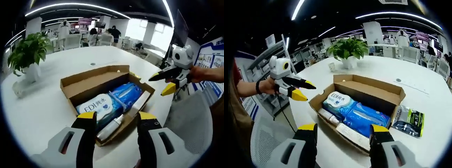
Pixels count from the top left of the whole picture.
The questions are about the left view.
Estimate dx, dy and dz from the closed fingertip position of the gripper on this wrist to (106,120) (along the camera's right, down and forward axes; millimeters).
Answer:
(-24, 65, 71)

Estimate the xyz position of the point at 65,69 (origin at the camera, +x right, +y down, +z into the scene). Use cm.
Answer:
(-35.0, -8.5, 43.0)

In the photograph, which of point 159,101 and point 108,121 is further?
point 159,101

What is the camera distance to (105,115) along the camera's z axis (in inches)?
7.65

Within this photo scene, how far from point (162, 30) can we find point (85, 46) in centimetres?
493.1

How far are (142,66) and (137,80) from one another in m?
0.44

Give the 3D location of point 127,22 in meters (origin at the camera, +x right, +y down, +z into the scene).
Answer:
(1.033, -4.881, 4.644)

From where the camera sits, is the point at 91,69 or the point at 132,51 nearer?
the point at 91,69

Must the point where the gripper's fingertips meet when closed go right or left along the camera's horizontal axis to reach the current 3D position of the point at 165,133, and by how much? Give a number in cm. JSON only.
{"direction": "right", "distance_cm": 5.1}

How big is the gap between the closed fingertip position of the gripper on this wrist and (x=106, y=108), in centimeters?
9.5

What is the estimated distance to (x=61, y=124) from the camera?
173mm

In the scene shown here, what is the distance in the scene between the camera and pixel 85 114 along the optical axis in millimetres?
95

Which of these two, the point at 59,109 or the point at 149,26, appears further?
the point at 149,26

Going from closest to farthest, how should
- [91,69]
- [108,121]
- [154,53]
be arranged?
[108,121]
[91,69]
[154,53]

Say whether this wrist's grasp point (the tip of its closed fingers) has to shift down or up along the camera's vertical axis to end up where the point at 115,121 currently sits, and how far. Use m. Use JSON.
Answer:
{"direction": "down", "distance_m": 0.077}

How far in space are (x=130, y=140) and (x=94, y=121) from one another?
191 millimetres

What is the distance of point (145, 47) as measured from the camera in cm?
461.8

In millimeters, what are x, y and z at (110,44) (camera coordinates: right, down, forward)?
(-206, -1616, 3027)

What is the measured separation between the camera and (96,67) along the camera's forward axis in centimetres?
51.5

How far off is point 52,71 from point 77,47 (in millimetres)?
1746

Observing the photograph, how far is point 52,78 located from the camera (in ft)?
1.10

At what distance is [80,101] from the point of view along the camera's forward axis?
211 millimetres

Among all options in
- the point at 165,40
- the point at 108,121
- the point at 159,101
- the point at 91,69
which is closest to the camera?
the point at 108,121

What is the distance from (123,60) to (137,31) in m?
5.50

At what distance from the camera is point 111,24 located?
220.42 inches

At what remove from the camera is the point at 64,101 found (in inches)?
9.91

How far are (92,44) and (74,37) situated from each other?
1190mm
